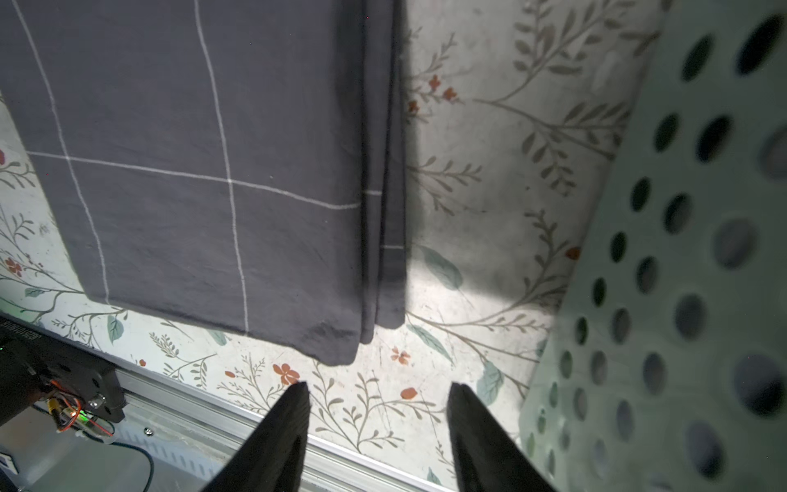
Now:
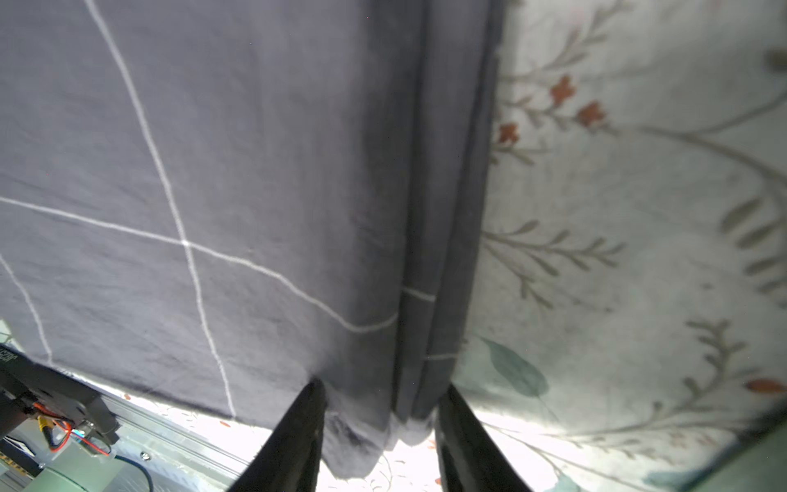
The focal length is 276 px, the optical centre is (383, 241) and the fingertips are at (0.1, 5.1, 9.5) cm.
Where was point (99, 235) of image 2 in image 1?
[170, 183]
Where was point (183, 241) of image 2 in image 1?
[228, 179]
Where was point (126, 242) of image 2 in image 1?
[188, 185]
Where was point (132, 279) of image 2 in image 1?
[187, 216]
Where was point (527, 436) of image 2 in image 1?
[458, 328]
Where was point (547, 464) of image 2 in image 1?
[474, 352]
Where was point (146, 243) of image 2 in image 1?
[203, 184]
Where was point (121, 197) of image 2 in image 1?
[192, 152]
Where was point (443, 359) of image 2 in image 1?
[393, 248]
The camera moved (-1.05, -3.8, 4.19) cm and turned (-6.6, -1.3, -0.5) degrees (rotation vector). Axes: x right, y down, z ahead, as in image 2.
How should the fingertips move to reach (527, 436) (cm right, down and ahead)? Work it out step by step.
Same point in image 1: (458, 328)
Lens distortion: small
Without the rotation = (458, 328) rotated by (6.6, 1.3, 0.5) degrees = (462, 295)
Disparity in y = 295 - 436 = -141 px
Pixels from centre = 295 - 241 = 54 px
Depth = (focal length · move down - pixels from centre · move ahead) / disparity = (276 · (-3.8) - 54 · 4.19) / (-141) = (-1048.8 - 226.26) / (-141) = -1275.06 / (-141) = 9.0 cm
Right of the camera ≈ 4.8 cm
Down from the camera ≈ 5.9 cm
Offset = (right, down, depth) - fingertips = (4.8, 5.9, 9.0) - (0.1, 5.1, 9.5) = (4.7, 0.8, -0.5) cm
Between the fingers? maybe
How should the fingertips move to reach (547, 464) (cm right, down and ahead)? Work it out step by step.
Same point in image 1: (474, 352)
Lens distortion: small
Without the rotation = (474, 352) rotated by (6.6, 1.3, 0.5) degrees = (477, 318)
Disparity in y = 318 - 464 = -146 px
Pixels from centre = 318 - 241 = 77 px
Depth = (focal length · move down - pixels from centre · move ahead) / disparity = (276 · (-3.8) - 77 · 4.19) / (-146) = (-1048.8 - 322.63) / (-146) = -1371.43 / (-146) = 9.4 cm
Right of the camera ≈ 5.6 cm
Down from the camera ≈ 7.1 cm
Offset = (right, down, depth) - fingertips = (5.6, 7.1, 9.4) - (0.1, 5.1, 9.5) = (5.5, 2.0, -0.1) cm
Between the fingers? no
